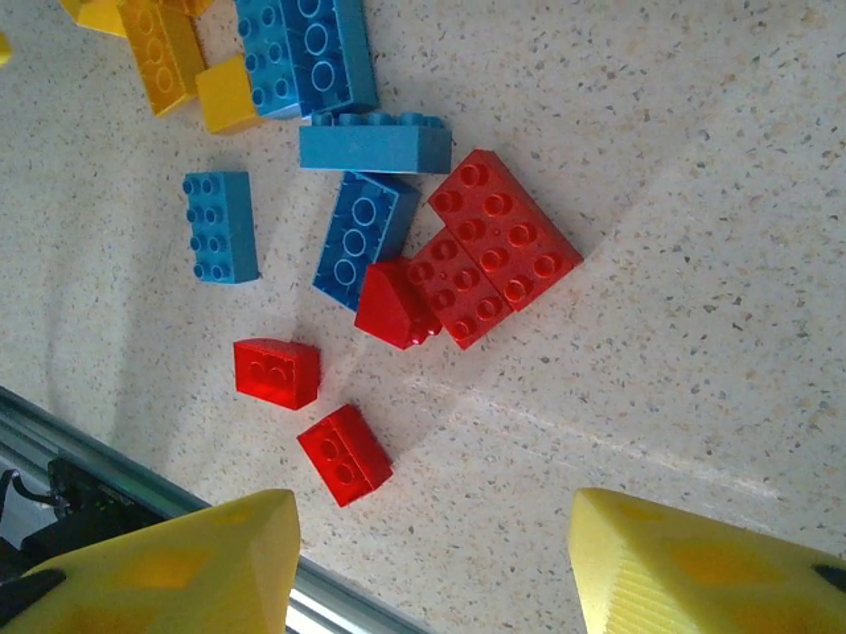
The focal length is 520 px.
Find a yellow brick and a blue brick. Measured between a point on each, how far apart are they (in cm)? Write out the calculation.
Yellow brick: pixel (228, 105), depth ≈ 27.4 cm
Blue brick: pixel (218, 214), depth ≈ 28.7 cm
Difference in the image plane ≈ 5.7 cm
Depth difference = 28.7 - 27.4 = 1.3 cm
Straight-line distance = √(difference in the image plane² + depth difference²) = √(5.7² + 1.3²) = 5.8 cm
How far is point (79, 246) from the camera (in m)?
0.399
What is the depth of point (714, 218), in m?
0.193
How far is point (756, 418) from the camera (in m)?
0.202
